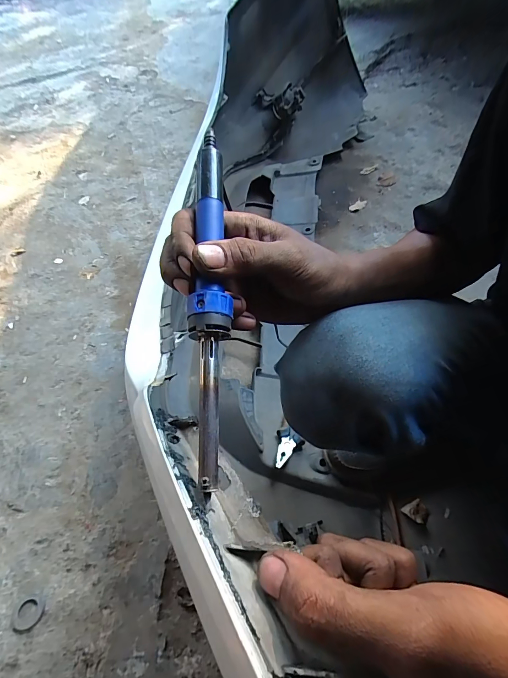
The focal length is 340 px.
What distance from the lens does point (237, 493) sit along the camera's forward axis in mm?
189

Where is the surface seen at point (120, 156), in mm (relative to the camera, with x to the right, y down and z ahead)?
(-503, -688, 1276)

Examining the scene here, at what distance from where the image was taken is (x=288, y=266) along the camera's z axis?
8.69 inches

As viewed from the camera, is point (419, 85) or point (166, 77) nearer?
point (419, 85)

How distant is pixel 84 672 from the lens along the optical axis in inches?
18.52

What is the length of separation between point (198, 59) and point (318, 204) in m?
1.170

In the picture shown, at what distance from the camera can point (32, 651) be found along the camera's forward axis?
48.8cm

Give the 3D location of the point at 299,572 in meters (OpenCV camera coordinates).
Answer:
(0.019, 0.097, 0.140)

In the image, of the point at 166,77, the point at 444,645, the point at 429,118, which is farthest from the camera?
the point at 166,77

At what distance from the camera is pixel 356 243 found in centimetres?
92.2

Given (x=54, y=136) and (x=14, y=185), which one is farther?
(x=54, y=136)

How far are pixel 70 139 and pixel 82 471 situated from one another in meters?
1.371

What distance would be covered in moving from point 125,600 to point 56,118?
5.972 ft

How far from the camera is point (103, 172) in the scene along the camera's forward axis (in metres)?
1.215

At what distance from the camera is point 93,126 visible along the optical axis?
4.710 feet

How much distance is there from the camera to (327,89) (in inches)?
45.57

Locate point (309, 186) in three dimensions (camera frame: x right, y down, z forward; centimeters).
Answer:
(17.3, -47.2, 104.6)

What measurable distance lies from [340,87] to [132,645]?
5.083 ft

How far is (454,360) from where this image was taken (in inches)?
10.67

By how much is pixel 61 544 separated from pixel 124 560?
0.120 metres

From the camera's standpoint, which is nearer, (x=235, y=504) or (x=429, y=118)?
(x=235, y=504)

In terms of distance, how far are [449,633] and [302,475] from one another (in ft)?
1.637

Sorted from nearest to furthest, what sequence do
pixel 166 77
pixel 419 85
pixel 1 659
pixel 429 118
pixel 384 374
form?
pixel 384 374 → pixel 1 659 → pixel 429 118 → pixel 419 85 → pixel 166 77
